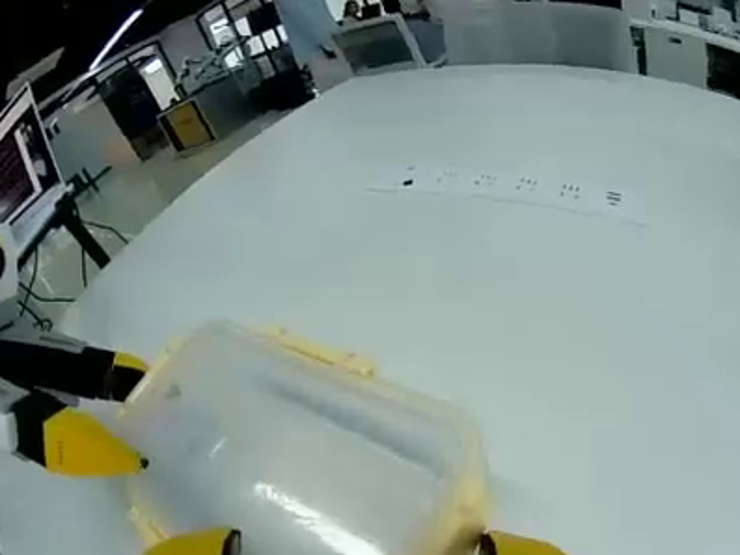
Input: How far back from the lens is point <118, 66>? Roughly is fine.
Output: It's about 4.01 m away.
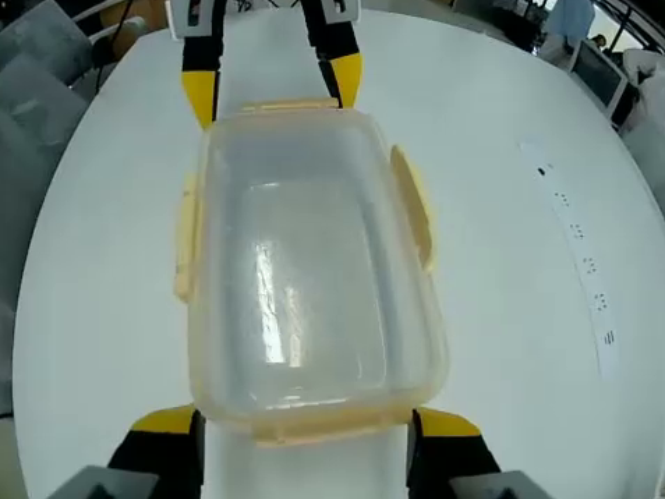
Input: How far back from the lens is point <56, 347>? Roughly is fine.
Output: It's about 0.15 m away.
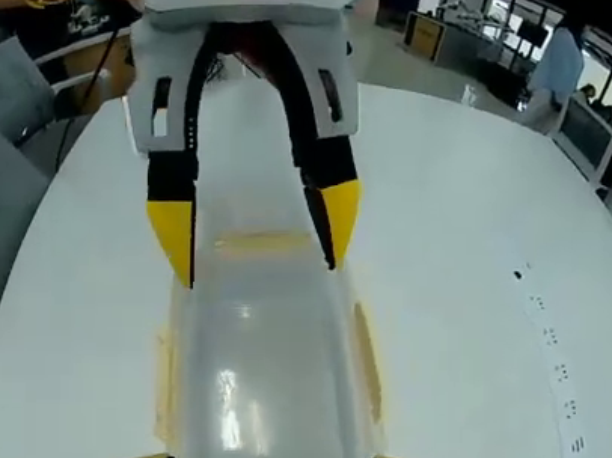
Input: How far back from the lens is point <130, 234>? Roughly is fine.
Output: It's about 0.29 m away.
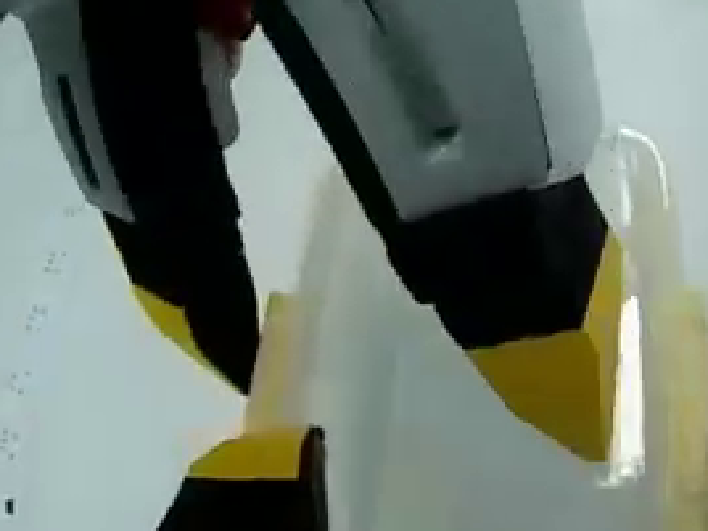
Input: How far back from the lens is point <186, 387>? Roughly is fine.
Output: It's about 0.26 m away.
